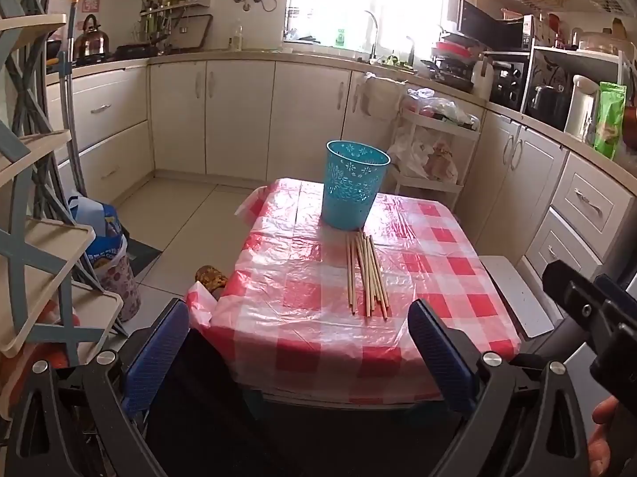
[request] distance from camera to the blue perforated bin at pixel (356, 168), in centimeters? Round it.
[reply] About 48cm from the camera.
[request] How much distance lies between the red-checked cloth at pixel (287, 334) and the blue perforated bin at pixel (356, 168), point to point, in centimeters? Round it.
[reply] I'd say 31cm.
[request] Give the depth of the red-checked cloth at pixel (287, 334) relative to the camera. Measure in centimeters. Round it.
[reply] Around 33cm.
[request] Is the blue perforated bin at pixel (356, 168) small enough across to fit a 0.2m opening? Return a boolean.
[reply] True
